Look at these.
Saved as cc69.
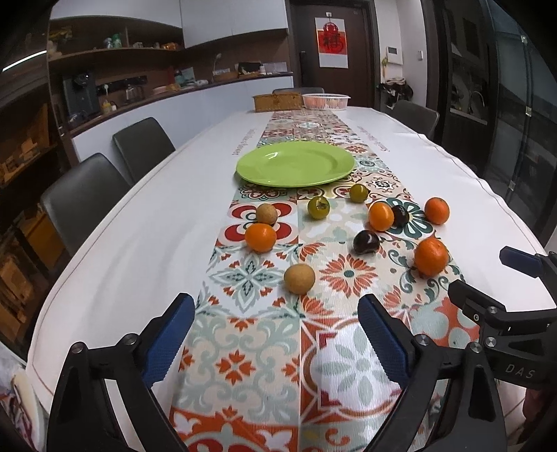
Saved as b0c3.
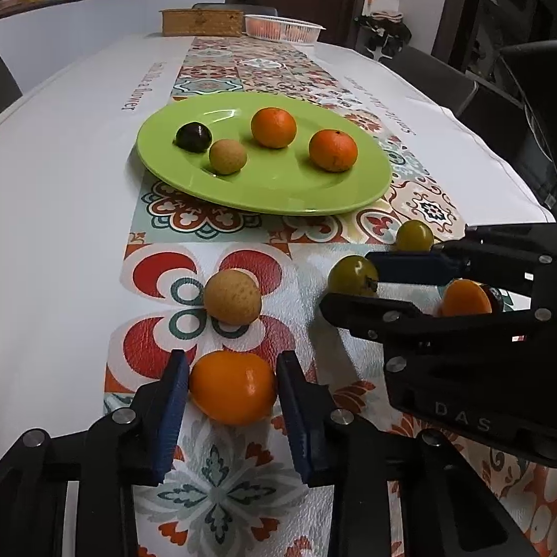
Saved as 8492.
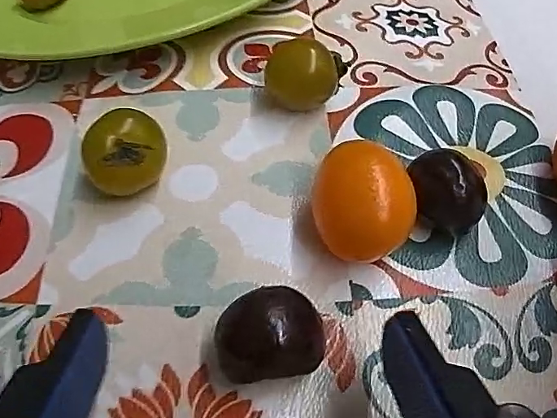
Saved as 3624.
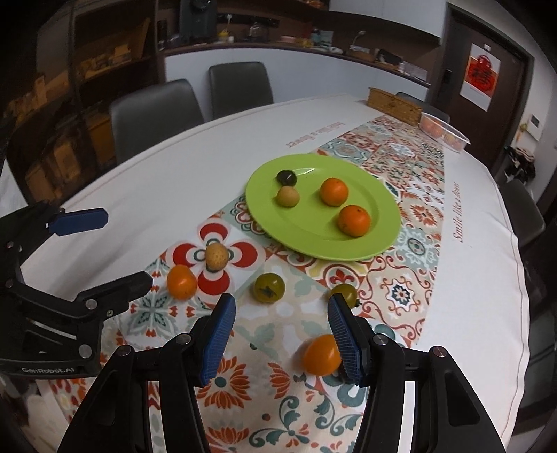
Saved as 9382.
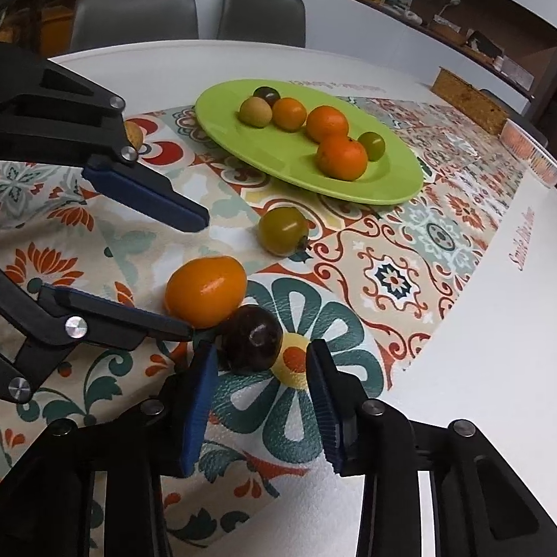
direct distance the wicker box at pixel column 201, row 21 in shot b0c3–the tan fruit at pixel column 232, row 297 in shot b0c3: 982 mm
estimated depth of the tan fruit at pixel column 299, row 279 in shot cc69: 178 mm
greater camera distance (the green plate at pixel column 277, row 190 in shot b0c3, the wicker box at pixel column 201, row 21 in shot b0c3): the wicker box
